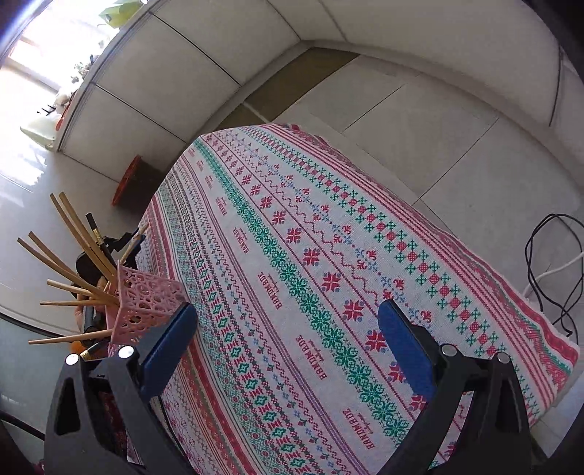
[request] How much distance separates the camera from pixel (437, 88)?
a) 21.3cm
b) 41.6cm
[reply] b
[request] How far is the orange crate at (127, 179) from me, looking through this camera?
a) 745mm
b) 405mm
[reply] a
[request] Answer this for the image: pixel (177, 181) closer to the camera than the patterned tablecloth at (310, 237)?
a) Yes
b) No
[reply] b
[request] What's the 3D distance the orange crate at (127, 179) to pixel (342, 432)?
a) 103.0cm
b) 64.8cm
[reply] a
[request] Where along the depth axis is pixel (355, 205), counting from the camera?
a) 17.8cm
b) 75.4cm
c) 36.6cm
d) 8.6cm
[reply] a
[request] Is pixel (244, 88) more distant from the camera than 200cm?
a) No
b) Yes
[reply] a
